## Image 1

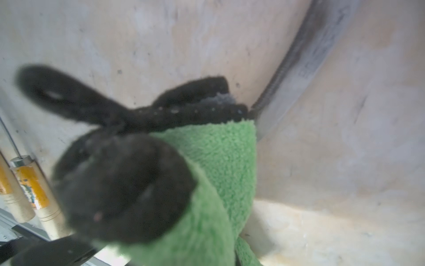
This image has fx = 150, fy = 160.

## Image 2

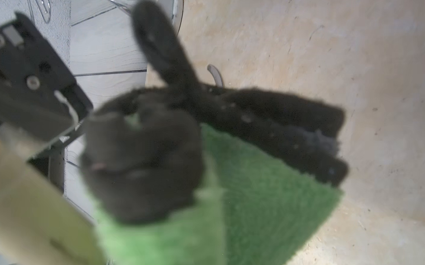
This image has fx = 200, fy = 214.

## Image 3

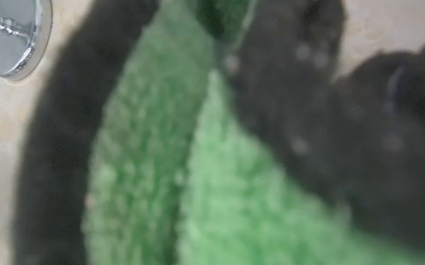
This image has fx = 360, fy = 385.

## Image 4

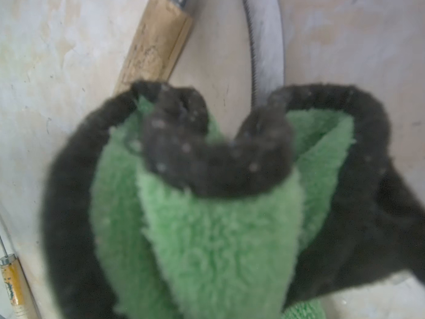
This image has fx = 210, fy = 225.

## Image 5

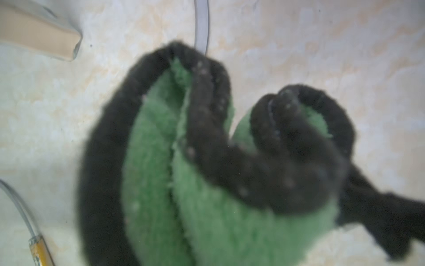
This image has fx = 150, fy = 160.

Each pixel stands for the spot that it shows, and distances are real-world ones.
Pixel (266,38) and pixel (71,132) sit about 13 inches from each other.
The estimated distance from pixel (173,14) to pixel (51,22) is 5 inches.
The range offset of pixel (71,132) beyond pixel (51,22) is 3 inches.
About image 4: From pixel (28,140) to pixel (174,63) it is 8 inches.
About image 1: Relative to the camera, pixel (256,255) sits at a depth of 5 inches.
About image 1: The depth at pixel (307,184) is 3 inches.
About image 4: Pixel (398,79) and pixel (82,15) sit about 7 inches from each other.
